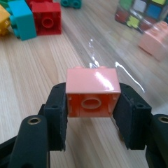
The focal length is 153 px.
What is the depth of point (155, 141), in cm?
6.7
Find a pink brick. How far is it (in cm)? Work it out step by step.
Pixel: (92, 92)
Edge pixels: (66, 92), (120, 92)
Span in the image = 120 - 66 = 54 px
Physical span ≈ 3.0 cm
Depth = focal length * physical span / span in the image = 153 * 3.0 / 54 = 8.5 cm
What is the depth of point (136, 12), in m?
0.193
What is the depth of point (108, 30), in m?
0.205
